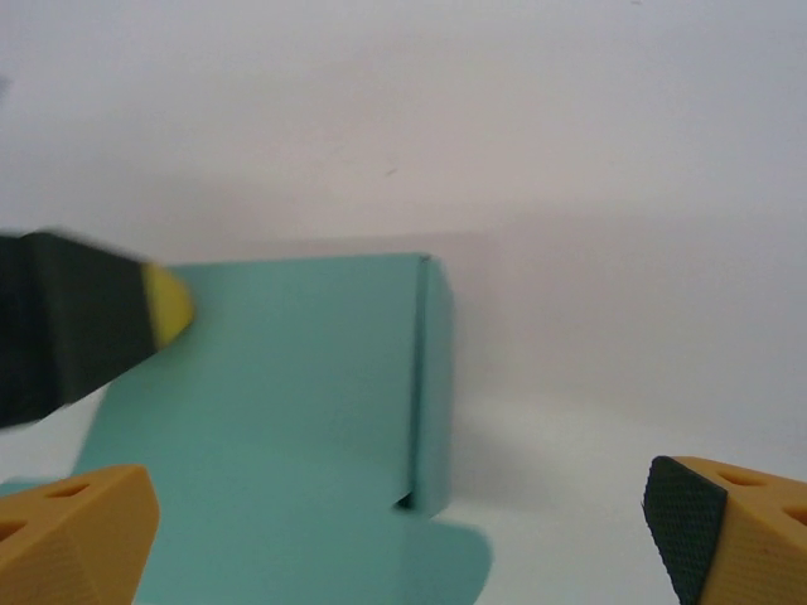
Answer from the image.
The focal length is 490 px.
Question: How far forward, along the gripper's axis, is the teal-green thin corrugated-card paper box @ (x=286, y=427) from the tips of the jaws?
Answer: 0.076 m

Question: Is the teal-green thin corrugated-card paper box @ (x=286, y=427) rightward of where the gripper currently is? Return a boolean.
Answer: false

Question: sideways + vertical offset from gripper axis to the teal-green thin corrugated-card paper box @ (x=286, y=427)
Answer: left: 0.046 m / down: 0.050 m

